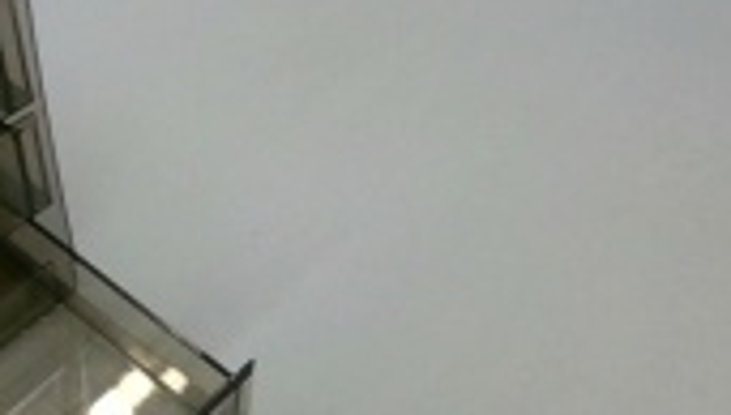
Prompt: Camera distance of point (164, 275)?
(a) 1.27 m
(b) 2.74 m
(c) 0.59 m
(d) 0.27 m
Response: d

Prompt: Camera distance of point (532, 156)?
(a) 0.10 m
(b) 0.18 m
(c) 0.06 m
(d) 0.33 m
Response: d

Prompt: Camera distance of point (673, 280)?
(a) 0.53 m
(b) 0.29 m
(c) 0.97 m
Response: b

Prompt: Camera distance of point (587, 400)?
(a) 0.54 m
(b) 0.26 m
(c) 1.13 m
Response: b

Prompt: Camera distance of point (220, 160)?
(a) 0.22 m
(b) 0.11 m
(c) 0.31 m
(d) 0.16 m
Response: c

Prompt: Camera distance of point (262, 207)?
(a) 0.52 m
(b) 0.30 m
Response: b

